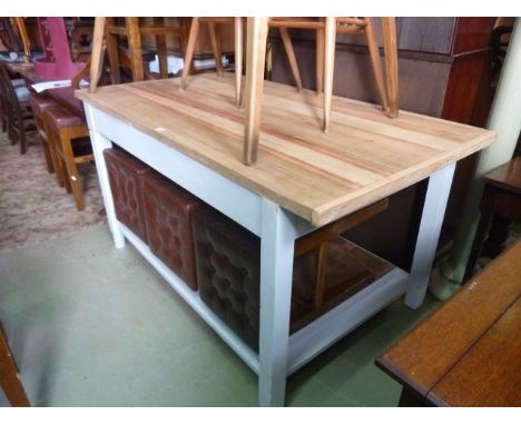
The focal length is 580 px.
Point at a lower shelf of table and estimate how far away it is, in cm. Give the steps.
Location: (304, 335)
Edges: (126, 237), (400, 295)
Size in pixels = √((400 - 126)² + (295 - 237)²) = 280 px
Physical size ≈ 113.0 cm
Distance from the camera = focal length × physical size / size in pixels = 580 × 113.0 / 280 = 234.1 cm
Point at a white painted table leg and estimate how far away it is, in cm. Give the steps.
Location: (274, 302)
Edges: (272, 404), (276, 206)
Size in pixels = √((276 - 272)² + (404 - 206)²) = 198 px
Physical size ≈ 63.5 cm
Distance from the camera = focal length × physical size / size in pixels = 580 × 63.5 / 198 = 186.0 cm
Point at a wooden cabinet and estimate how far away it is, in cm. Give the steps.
Location: (422, 89)
Edges: (406, 267), (411, 18)
Size in pixels = √((411 - 406)² + (267 - 18)²) = 249 px
Physical size ≈ 107.5 cm
Distance from the camera = focal length × physical size / size in pixels = 580 × 107.5 / 249 = 250.4 cm
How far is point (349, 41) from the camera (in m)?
2.671
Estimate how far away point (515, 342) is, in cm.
148.3
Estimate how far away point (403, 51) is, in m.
2.457
